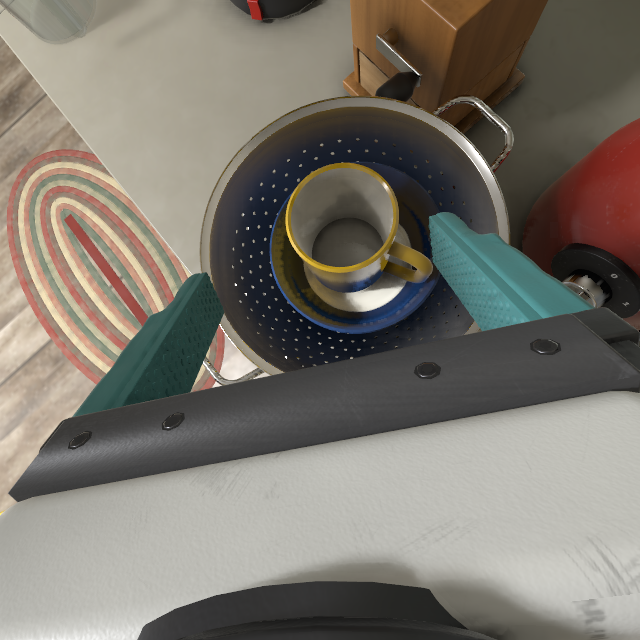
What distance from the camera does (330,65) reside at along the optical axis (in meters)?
0.45

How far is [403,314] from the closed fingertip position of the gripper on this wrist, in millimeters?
141

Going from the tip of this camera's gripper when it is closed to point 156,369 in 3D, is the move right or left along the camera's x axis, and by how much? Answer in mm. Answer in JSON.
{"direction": "left", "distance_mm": 54}

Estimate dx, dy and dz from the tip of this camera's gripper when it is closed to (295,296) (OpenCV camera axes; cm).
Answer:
(-2.2, 0.5, 14.9)

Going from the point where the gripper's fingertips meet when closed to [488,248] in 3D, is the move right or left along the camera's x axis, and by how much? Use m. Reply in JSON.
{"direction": "right", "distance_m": 0.057}

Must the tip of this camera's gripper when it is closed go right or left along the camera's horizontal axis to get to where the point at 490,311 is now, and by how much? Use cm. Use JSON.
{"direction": "right", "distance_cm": 5.3}

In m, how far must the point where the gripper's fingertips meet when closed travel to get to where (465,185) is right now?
0.19

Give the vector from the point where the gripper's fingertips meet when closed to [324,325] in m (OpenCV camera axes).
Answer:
(0.004, 0.031, 0.129)

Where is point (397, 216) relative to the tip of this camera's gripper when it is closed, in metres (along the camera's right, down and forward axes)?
(0.055, -0.047, 0.080)

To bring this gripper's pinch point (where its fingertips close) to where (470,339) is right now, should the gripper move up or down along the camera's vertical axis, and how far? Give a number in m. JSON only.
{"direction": "down", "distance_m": 0.030}

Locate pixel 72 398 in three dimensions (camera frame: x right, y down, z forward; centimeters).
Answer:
(-94.9, 30.1, 143.2)

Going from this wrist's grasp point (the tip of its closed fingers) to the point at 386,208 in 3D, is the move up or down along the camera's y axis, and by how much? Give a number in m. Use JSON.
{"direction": "up", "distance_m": 0.060}

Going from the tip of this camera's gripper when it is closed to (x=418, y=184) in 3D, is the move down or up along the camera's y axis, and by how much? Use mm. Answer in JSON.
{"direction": "up", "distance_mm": 89}

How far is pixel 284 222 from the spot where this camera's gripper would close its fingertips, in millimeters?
169

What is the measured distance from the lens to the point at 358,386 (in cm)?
6.9

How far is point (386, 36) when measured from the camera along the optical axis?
0.31m

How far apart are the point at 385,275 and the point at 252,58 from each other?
1.093ft

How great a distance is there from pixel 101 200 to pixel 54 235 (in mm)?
243

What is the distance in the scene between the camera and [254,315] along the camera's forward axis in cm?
34.5
